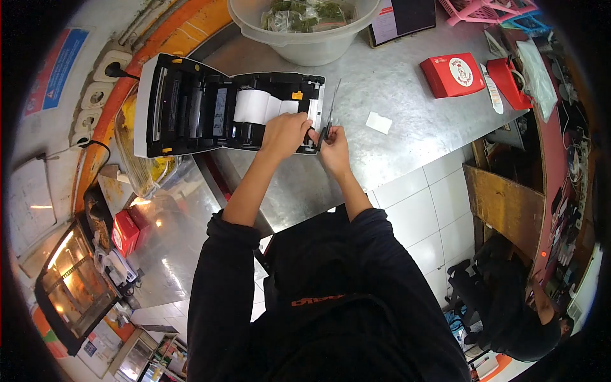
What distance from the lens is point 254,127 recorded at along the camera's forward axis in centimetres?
35.6

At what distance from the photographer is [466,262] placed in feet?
4.343

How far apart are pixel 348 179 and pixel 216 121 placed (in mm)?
320

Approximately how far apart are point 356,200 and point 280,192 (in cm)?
21.8

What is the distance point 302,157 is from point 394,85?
0.308 m

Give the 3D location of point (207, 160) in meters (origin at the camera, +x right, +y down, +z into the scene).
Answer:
(-0.282, -0.111, 0.481)

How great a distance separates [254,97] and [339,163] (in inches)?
8.19

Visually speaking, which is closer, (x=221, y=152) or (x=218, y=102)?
(x=218, y=102)

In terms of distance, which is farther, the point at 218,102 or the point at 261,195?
the point at 218,102

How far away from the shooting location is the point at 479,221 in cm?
110.2

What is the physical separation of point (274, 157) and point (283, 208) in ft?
0.715

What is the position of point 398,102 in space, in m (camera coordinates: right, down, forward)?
(0.228, -0.252, 0.415)

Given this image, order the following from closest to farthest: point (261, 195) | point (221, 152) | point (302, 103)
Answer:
1. point (261, 195)
2. point (302, 103)
3. point (221, 152)

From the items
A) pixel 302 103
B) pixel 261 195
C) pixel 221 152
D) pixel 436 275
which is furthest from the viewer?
pixel 436 275

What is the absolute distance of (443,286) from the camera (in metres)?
1.477

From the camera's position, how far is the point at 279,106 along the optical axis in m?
0.373

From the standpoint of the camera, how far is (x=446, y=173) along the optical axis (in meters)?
1.135

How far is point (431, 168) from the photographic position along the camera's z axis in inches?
44.72

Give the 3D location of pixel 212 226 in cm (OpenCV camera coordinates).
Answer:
(-14.8, 3.9, 27.1)

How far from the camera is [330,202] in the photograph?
0.499 metres

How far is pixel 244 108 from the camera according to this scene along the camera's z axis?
0.324m

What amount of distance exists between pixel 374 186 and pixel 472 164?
3.597 feet
